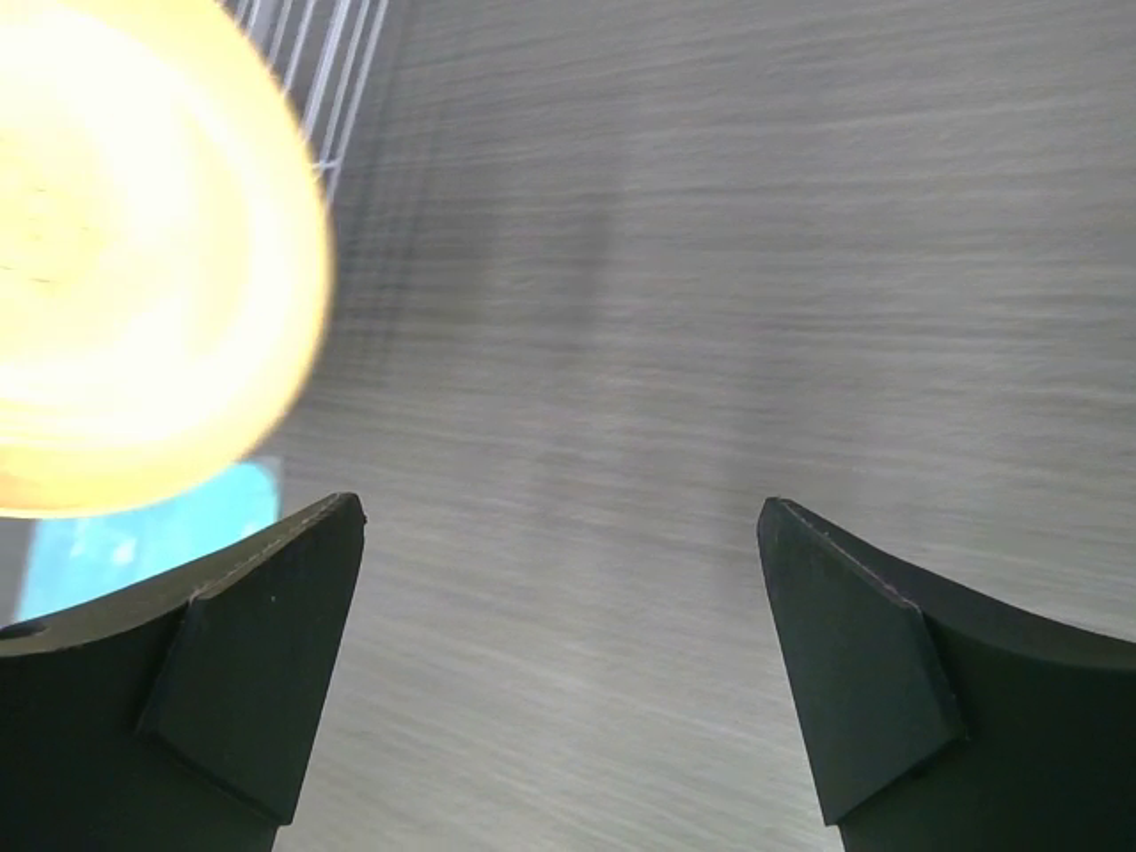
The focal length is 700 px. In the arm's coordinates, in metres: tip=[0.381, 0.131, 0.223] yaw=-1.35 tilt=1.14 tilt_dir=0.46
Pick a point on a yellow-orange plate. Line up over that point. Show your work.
Yellow-orange plate: at (167, 252)
Going straight down, the gripper lands at: (761, 545)
Gap right in the picture ≈ -0.150 m
Gap up in the picture ≈ 0.092 m
Picture right, in the arm's axes = (cos(yaw), sin(yaw)) = (cos(-1.35), sin(-1.35)) = (0.219, -0.976)
Picture up, in the arm's axes = (-sin(yaw), cos(yaw)) = (0.976, 0.219)
Move = gap right · picture right + gap up · picture up = -0.150 · (0.219, -0.976) + 0.092 · (0.976, 0.219) = (0.057, 0.167) m
Goal = tip + move = (0.381, 0.131) + (0.057, 0.167) = (0.438, 0.298) m
Length of the move = √(0.057² + 0.167²) = 0.176 m
Lined up already (within 0.02 m)? 0.176 ≥ 0.02, so no
